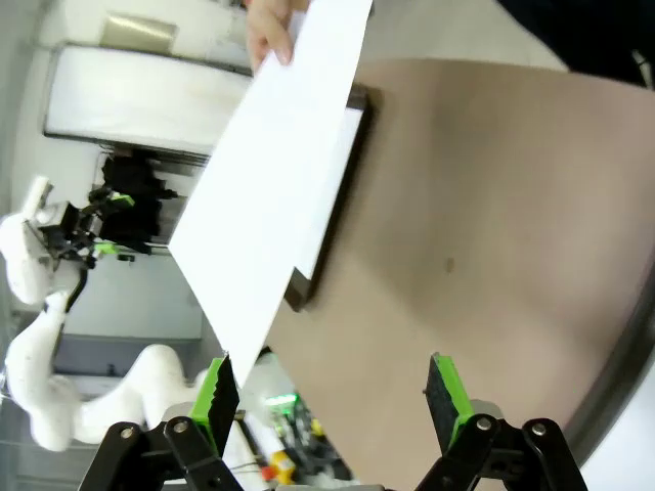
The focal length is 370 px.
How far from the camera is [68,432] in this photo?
64.8 centimetres

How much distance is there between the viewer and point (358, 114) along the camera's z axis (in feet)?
1.809

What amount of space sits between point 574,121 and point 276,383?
0.852 m

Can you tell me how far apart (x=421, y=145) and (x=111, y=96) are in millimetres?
3785

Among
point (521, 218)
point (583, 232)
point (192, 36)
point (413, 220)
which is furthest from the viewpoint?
point (192, 36)

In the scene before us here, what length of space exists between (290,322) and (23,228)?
1.738 feet

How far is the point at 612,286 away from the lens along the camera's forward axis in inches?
9.56

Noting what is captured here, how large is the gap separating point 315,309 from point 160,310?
4.307 meters

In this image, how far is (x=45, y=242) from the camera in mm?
514

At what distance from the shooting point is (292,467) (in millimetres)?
864

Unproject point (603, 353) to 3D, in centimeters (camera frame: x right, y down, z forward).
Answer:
(22.9, 8.3, 24.2)

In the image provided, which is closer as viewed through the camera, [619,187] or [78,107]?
[619,187]

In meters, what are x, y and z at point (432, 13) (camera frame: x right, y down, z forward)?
(0.523, -1.245, 1.573)

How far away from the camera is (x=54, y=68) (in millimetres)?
2660

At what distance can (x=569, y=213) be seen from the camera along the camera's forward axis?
11.11 inches

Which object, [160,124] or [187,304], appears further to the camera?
[187,304]

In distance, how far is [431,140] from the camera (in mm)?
431

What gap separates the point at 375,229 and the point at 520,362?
26.9 cm

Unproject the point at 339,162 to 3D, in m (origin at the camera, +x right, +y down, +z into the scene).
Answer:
(0.013, -0.150, 0.585)

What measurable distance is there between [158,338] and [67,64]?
351.3cm

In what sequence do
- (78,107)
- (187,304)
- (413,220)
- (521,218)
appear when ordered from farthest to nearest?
(187,304) > (78,107) > (413,220) > (521,218)

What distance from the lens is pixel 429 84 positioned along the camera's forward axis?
0.436m
